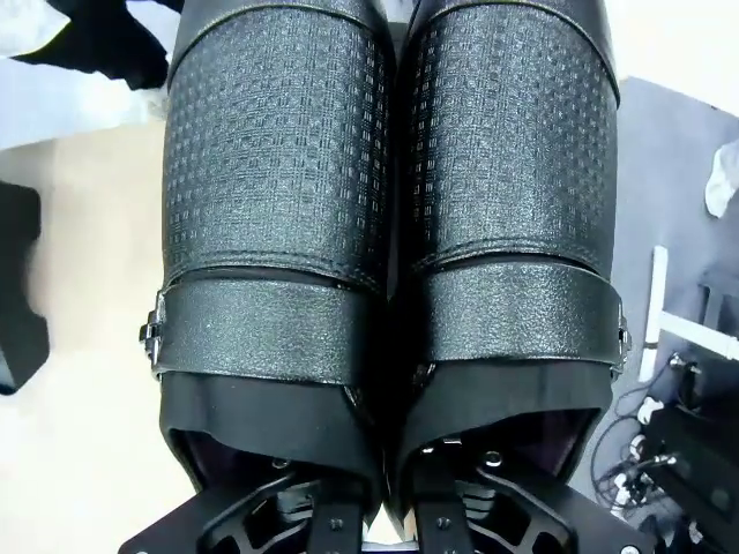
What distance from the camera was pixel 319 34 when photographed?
97 millimetres

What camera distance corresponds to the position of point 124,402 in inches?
13.13

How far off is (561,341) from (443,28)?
0.298 feet

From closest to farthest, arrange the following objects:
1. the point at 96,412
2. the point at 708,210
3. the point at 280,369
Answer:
the point at 280,369 → the point at 96,412 → the point at 708,210

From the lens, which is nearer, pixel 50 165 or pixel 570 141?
pixel 570 141

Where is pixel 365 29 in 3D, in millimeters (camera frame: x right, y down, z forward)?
(-1, -72, 102)

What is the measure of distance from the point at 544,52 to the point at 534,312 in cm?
7.1

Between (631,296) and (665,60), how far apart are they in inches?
43.92

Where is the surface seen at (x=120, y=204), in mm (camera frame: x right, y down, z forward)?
(-214, -69, 310)

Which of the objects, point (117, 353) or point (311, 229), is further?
point (117, 353)

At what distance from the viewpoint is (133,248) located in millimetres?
315

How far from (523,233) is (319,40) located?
0.238ft

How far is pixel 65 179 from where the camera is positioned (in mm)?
303

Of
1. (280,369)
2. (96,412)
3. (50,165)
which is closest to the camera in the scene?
(280,369)

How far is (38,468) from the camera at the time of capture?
0.341 metres

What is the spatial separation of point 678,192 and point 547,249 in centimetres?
158.3

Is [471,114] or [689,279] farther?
[689,279]

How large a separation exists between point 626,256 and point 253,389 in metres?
1.454

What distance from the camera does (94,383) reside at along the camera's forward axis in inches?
12.99

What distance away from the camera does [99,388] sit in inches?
13.02

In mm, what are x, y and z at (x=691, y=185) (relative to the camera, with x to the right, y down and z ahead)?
(1197, -375, 1204)

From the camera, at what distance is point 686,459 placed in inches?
39.85

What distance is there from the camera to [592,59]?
99 millimetres
